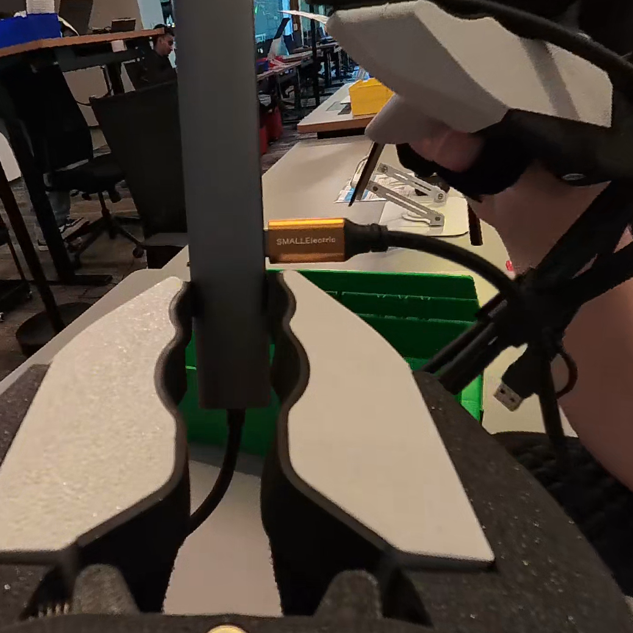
Quick one: depth of the orange usb-c plug @ 307,241? A rough figure will do.
The camera is 14 cm from the orange usb-c plug @ 307,241.
For the dark grey stick-shaped hub @ 215,140 and point 97,294, whose distance to the camera is larger?
Point 97,294 is the farther one.
Compare the depth of point 502,46 and point 432,360; which is closer to the camera?
That's point 502,46.
